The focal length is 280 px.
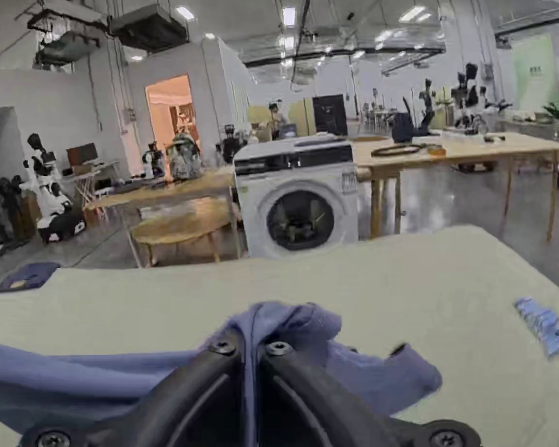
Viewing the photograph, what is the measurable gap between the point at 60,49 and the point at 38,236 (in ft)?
12.16

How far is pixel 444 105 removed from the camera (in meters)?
5.28

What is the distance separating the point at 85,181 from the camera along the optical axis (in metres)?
3.98

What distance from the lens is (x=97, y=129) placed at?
512.9 centimetres

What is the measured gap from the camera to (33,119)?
349.2 cm

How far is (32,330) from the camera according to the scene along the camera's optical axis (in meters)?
0.58

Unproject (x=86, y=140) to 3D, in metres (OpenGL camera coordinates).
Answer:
(-4.236, 1.829, -4.901)

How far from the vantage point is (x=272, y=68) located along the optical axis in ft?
24.64

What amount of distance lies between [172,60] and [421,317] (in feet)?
22.21

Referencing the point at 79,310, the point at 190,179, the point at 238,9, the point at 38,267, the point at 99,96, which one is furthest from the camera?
the point at 238,9

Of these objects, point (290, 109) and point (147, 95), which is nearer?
point (147, 95)

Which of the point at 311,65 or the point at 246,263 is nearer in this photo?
the point at 246,263

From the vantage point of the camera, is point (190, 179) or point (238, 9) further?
point (238, 9)

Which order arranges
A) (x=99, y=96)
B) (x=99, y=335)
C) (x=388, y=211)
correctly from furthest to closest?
(x=99, y=96) > (x=388, y=211) > (x=99, y=335)

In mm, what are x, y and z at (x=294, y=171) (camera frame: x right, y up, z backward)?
(76, 248, -1316)

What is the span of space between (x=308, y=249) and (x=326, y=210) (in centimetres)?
23.5

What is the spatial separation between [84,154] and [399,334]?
5980 millimetres

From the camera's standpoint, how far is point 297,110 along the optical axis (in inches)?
289.67

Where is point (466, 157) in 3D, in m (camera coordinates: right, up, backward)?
(1.020, 0.339, -1.254)

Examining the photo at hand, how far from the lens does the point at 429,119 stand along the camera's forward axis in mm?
5505

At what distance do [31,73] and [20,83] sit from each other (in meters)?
0.39

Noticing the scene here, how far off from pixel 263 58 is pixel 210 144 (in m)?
3.65

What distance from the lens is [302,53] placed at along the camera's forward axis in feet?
23.91
